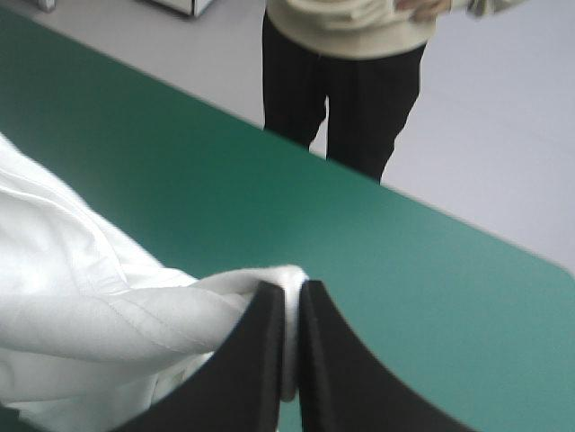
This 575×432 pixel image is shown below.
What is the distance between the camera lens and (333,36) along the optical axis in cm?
82.0

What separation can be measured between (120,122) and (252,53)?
153.7cm

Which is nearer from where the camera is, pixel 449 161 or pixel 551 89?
pixel 449 161

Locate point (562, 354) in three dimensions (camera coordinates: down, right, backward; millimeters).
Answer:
(214, 373, -604)

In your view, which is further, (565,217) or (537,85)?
(537,85)

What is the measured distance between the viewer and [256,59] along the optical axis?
210.2 cm

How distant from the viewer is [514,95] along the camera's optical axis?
218.5cm

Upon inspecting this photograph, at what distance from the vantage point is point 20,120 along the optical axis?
25.95 inches

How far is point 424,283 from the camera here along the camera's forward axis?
63.0 cm

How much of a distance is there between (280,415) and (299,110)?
744mm

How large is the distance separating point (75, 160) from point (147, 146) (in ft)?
0.336

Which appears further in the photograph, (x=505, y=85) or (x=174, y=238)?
(x=505, y=85)

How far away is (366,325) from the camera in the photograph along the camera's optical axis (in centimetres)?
57.1

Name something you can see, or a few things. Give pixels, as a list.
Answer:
- T-shirt [99,316]

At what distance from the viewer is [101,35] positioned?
1.984 m

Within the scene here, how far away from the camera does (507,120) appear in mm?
2055

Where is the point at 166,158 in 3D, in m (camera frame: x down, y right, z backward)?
(-0.055, -0.181, -0.672)

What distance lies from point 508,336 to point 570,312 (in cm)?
12.3
